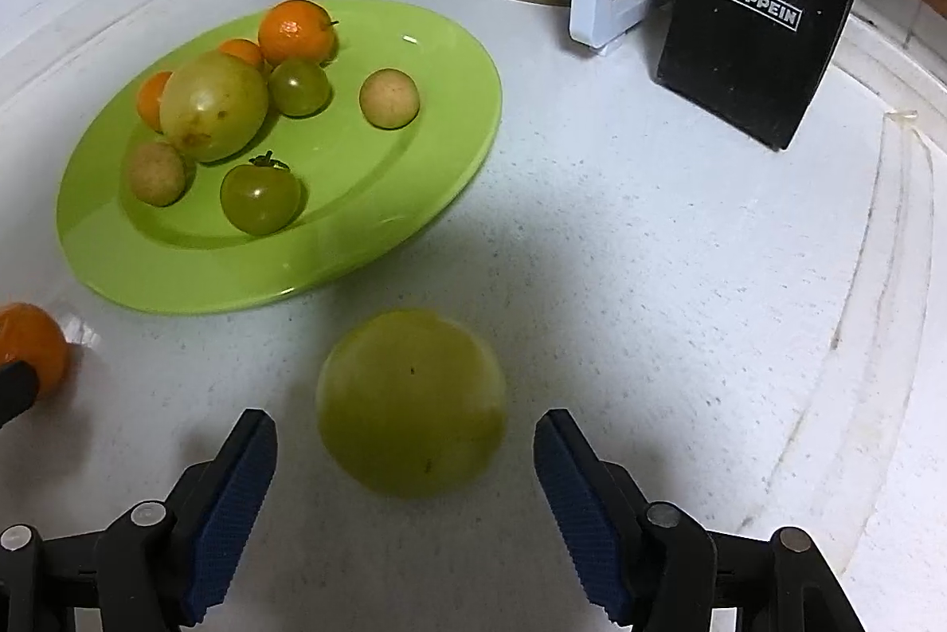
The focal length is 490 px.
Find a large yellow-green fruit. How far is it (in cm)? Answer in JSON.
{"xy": [410, 401], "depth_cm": 10.3}
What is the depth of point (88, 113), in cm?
27.8
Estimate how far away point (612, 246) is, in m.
0.171
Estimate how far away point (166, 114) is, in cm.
18.6
